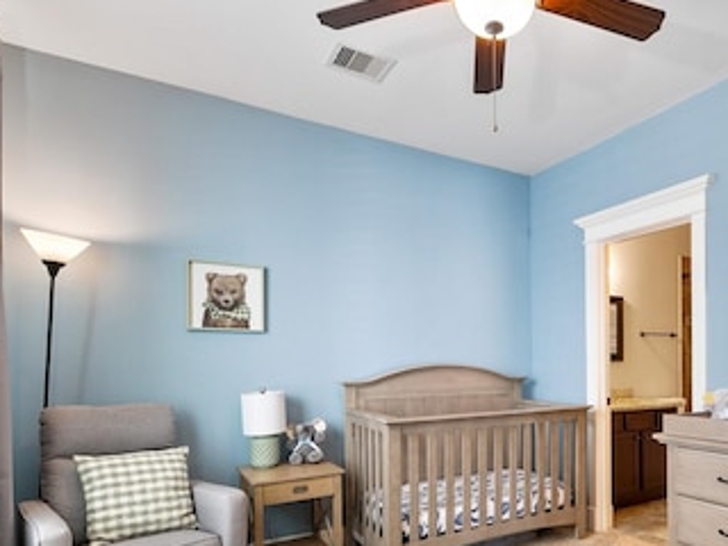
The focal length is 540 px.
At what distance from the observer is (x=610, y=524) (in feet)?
10.9

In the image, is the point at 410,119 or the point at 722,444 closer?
the point at 722,444

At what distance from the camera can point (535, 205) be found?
14.3 ft

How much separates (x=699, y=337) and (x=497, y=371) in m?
1.60

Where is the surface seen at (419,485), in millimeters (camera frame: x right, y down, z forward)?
(336, 1239, 3010)

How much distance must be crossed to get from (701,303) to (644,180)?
927 mm

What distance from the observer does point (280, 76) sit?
130 inches

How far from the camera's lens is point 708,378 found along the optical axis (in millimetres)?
2660

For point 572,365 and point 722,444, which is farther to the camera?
point 572,365

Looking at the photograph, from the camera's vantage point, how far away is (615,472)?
3.66 m

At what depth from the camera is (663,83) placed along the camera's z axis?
9.45 ft

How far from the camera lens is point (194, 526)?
261 cm

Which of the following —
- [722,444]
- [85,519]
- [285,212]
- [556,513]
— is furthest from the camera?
[285,212]

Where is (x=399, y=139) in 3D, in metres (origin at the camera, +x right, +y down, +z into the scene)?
(0.31, -0.90, 3.98)

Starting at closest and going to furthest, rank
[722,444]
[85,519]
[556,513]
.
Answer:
[722,444] < [85,519] < [556,513]

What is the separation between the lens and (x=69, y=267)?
10.8ft

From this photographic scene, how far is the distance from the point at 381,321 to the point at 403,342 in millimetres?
226

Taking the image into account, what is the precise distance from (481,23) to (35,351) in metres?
2.68

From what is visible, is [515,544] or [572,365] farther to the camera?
[572,365]

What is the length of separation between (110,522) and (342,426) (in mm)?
1431

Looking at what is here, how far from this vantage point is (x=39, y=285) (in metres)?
3.21

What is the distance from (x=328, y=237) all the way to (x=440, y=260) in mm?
836

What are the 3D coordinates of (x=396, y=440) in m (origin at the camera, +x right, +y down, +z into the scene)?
(0.20, 0.90, 2.84)
